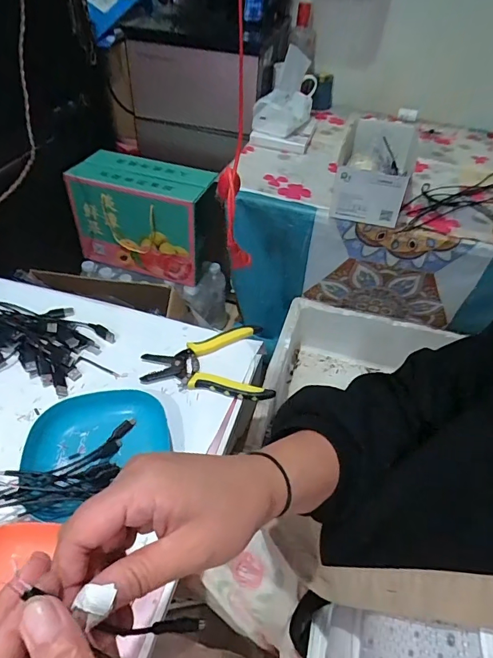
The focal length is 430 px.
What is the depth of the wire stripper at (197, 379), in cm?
54.9
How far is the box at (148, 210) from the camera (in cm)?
108.9
